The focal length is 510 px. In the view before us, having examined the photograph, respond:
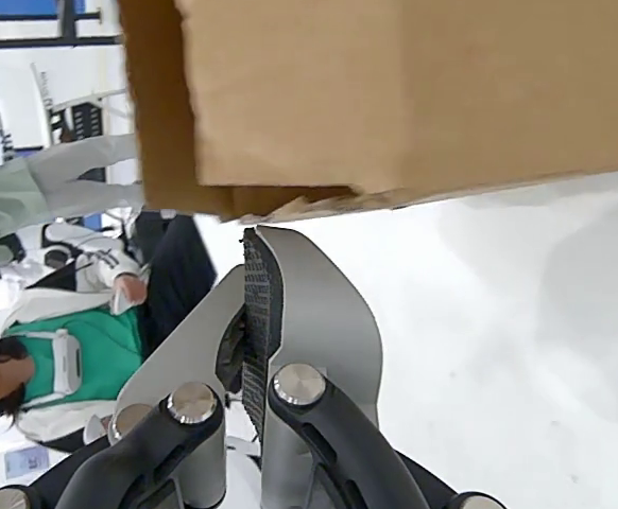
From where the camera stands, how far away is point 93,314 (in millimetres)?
1237

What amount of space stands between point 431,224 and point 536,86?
0.116m

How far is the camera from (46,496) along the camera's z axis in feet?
0.235

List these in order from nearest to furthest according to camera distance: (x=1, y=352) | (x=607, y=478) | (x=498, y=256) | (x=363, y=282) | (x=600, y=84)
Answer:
(x=600, y=84) < (x=607, y=478) < (x=498, y=256) < (x=363, y=282) < (x=1, y=352)

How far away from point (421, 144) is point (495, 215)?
0.102 meters

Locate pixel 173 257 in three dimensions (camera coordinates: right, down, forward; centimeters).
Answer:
(-34.5, 2.0, 119.0)

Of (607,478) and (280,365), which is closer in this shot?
(280,365)

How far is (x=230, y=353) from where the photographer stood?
10.1 centimetres

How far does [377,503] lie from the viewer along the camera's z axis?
67mm

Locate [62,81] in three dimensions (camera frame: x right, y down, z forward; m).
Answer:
(-1.642, -1.100, 3.164)

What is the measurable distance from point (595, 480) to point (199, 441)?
0.133 meters

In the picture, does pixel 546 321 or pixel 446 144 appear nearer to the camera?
pixel 446 144

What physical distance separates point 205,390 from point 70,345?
4.091 feet

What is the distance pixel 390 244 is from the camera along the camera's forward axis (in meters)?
0.230

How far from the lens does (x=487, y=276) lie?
18.0 centimetres

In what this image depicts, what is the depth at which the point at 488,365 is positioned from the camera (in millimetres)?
186

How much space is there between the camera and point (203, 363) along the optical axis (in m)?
0.093

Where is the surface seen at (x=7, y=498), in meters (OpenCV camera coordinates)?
(-0.045, 0.036, 0.069)

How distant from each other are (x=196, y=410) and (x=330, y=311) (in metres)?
0.028

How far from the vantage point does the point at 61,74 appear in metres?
3.164

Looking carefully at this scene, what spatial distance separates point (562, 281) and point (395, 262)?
0.274 feet

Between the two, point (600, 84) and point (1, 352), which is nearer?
point (600, 84)

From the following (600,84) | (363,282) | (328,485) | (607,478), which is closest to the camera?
(328,485)
